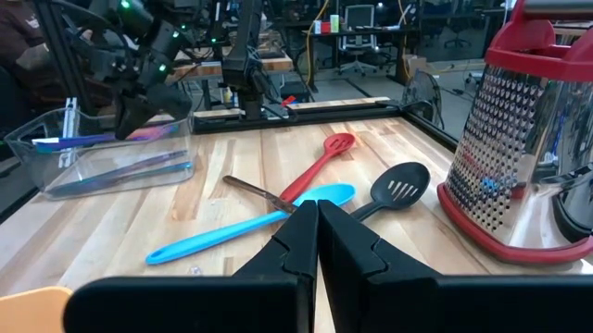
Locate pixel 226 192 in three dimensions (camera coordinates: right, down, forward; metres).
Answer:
(-0.107, 0.040, 0.471)

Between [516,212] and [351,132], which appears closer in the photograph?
[516,212]

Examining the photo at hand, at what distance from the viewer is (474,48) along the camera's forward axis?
4254 millimetres

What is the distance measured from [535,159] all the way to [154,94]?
0.475m

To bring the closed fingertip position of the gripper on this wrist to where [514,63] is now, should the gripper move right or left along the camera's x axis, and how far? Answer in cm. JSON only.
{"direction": "right", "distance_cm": 19.4}

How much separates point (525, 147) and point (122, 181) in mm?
527

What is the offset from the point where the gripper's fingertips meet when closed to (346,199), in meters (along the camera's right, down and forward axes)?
(0.058, 0.024, 0.292)

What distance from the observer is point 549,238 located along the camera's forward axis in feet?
1.003

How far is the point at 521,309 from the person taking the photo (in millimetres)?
35

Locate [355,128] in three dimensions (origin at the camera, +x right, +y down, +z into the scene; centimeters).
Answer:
(13.7, -8.9, 68.9)

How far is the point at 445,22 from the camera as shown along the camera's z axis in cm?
400.5

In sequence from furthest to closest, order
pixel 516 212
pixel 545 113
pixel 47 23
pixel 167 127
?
pixel 47 23 > pixel 167 127 > pixel 516 212 > pixel 545 113

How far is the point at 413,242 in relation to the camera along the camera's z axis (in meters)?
0.354

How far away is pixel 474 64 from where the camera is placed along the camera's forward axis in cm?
429.8

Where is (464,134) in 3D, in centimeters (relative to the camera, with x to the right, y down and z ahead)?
(21.0, -4.0, 37.2)

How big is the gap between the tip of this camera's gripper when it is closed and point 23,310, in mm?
241

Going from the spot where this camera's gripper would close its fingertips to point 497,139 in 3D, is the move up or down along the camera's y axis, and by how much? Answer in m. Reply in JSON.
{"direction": "up", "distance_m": 0.048}

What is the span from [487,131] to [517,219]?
0.096 meters

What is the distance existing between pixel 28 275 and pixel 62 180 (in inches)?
5.97

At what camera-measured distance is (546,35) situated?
0.311 m

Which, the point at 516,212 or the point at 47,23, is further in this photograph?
the point at 47,23

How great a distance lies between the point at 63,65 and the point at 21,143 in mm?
269

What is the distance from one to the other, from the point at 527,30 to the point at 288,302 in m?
0.397

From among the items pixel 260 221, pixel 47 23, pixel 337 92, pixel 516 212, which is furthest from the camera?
pixel 337 92

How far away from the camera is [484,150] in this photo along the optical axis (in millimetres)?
330

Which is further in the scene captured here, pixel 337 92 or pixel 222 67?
pixel 337 92

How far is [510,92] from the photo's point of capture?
289mm
